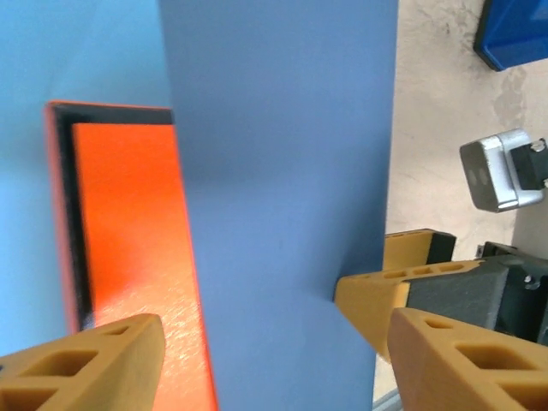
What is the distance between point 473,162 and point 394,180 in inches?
4.44

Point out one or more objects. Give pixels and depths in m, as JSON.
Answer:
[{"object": "box", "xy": [129, 241], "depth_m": 0.106}]

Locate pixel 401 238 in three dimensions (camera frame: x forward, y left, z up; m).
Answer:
(0.238, -0.093, -0.025)

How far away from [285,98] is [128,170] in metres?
0.066

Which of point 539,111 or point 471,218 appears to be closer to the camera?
point 471,218

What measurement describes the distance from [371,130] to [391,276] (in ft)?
0.227

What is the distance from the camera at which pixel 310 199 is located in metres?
0.146

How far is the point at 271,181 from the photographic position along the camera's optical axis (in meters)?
0.134

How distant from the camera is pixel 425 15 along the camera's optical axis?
0.284 metres

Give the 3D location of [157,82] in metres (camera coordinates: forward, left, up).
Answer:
(0.169, 0.058, 0.061)

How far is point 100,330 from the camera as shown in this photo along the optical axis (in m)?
0.080

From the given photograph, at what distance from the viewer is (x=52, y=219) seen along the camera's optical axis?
6.02 inches

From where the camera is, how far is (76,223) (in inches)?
3.82

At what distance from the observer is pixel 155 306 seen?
11.4cm

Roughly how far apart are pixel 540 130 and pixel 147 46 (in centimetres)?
55.6

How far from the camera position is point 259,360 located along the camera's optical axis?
0.146 m

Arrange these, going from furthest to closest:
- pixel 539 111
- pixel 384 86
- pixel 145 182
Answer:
1. pixel 539 111
2. pixel 384 86
3. pixel 145 182

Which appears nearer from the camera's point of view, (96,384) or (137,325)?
(96,384)
